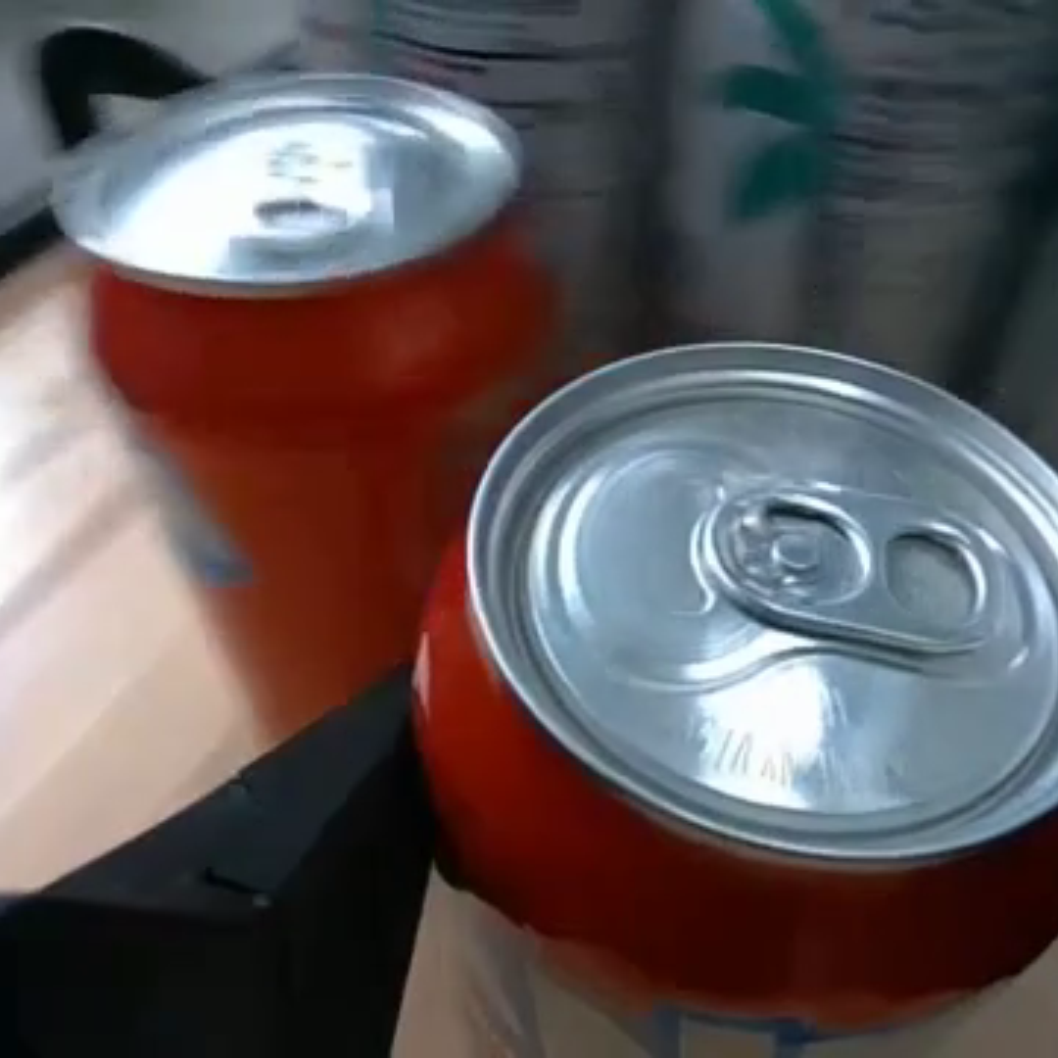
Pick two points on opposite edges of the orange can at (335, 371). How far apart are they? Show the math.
Real size ≈ 5.7 cm
Edges: (144, 457), (549, 276)
Size in the image = √((549 − 144)² + (457 − 276)²) = 444 px
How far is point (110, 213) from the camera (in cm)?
11.9
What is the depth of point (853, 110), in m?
0.121
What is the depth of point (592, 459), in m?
0.089
